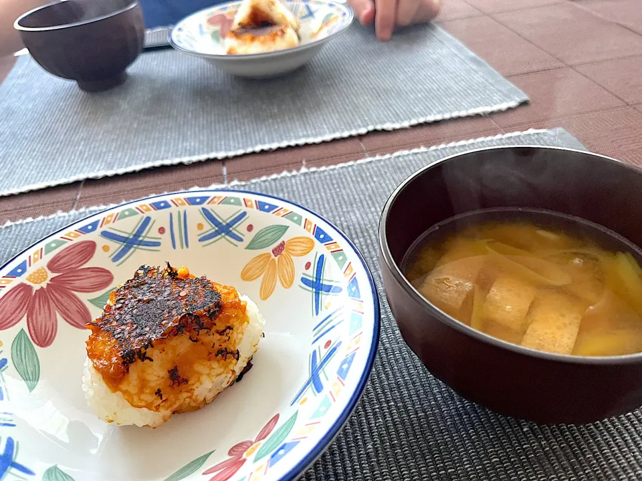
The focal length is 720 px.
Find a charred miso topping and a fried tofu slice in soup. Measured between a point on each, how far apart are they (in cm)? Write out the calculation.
Charred miso topping: at (158, 310), depth ≈ 31.8 cm
Fried tofu slice in soup: at (554, 323), depth ≈ 29.7 cm
Offset across the image ≈ 16.9 cm
Depth offset = 31.8 − 29.7 = 2.1 cm
Straight-line distance = √(offset across the image² + depth offset²) = √(16.9² + 2.1²) = 17.0 cm
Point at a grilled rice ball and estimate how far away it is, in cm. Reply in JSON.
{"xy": [168, 345], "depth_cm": 30.9}
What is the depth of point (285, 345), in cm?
34.0
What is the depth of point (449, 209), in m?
0.36
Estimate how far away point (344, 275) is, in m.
0.33
